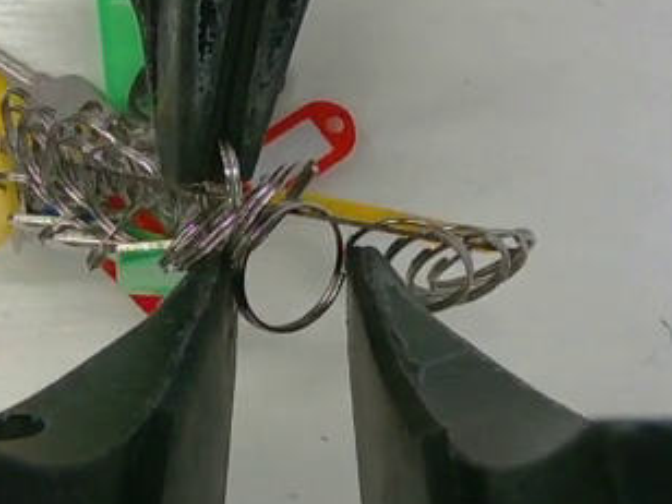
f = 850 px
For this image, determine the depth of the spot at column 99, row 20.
In this image, the depth of the spot at column 99, row 20 is roughly 25.9 cm.
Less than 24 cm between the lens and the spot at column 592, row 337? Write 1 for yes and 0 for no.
0
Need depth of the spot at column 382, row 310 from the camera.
Measured from the camera, the spot at column 382, row 310 is 11.1 cm away.
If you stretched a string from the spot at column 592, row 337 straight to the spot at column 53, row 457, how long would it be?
Going straight from the spot at column 592, row 337 to the spot at column 53, row 457 covers 27.5 cm.
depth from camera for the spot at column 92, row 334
From the lens, the spot at column 92, row 334 is about 26.4 cm away.
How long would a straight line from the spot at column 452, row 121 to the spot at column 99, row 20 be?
The distance from the spot at column 452, row 121 to the spot at column 99, row 20 is 12.4 cm.
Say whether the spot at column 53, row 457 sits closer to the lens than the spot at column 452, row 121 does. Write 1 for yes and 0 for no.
1
